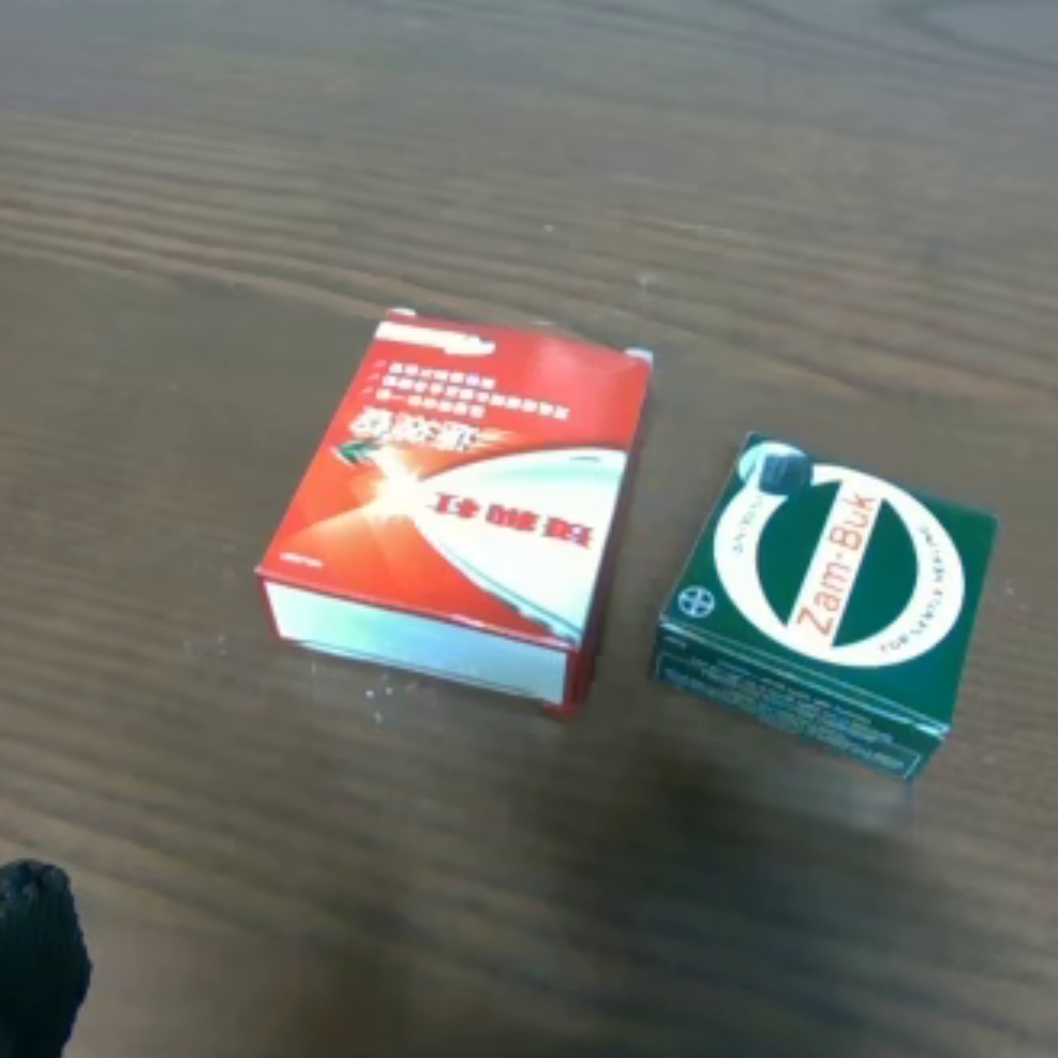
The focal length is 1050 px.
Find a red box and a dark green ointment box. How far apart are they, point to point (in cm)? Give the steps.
Red box: pixel (432, 577), depth: about 22.1 cm
Dark green ointment box: pixel (824, 593), depth: about 22.7 cm
Difference in the image plane: about 8.4 cm
Depth difference = 22.7 - 22.1 = 0.6 cm
Total distance = sqrt(difference in the image plane^2 + depth difference^2) = sqrt(8.4^2 + 0.6^2) = 8.4 cm
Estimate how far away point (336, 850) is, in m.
0.215
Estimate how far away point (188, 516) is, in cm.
26.5
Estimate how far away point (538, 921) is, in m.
0.208
